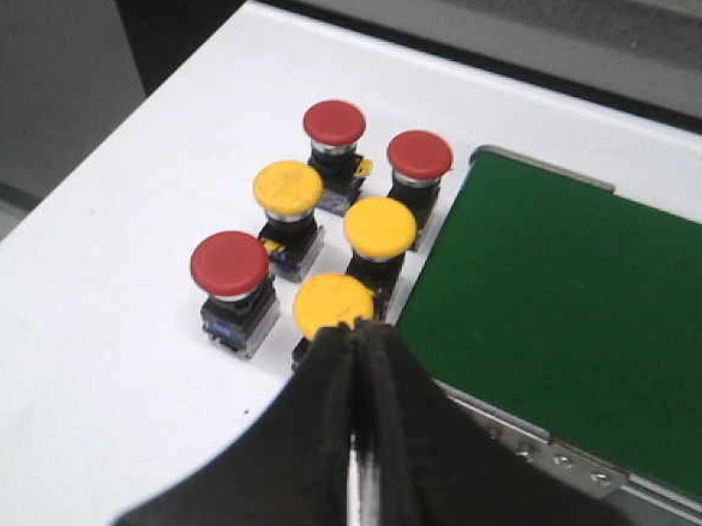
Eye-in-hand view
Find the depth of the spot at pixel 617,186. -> 42.0 cm
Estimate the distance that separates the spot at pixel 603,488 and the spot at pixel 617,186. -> 23.3 cm
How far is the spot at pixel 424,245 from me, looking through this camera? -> 38.7 cm
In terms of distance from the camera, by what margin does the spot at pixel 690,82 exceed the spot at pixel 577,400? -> 16.4 cm
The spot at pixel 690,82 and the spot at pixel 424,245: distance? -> 23.9 cm
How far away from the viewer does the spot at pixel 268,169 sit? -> 32.3 cm
